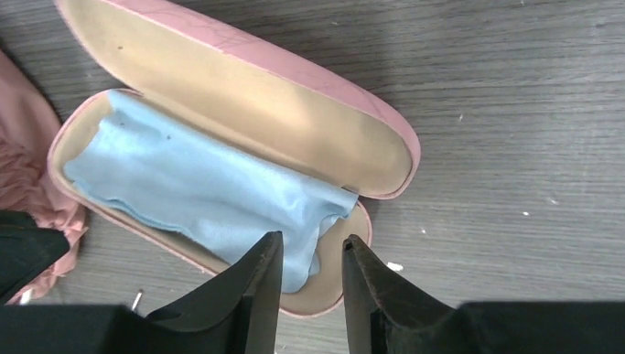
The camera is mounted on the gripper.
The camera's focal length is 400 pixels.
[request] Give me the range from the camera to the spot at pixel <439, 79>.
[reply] 16.3 centimeters
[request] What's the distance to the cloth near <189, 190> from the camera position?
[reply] 18.8 centimeters
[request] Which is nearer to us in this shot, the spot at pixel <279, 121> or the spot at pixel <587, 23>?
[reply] The spot at pixel <587, 23>
